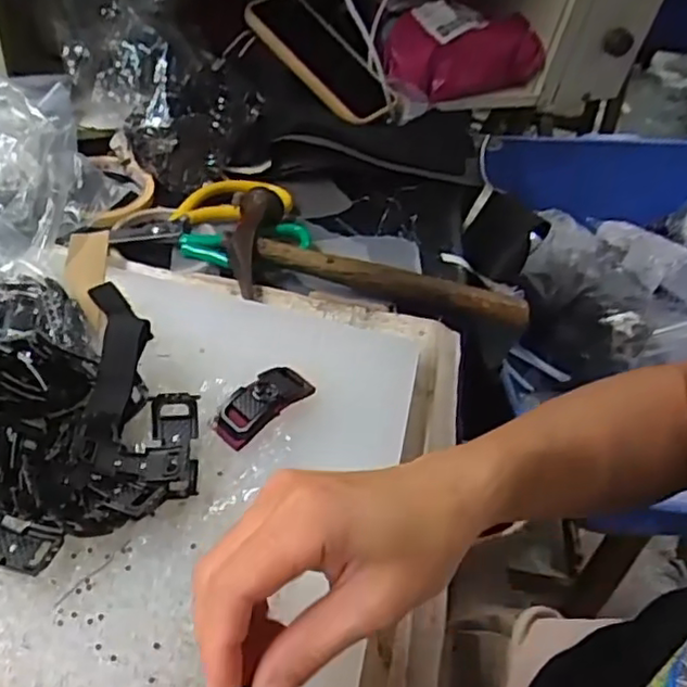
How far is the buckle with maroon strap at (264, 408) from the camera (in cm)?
39.7
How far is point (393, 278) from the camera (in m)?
0.513
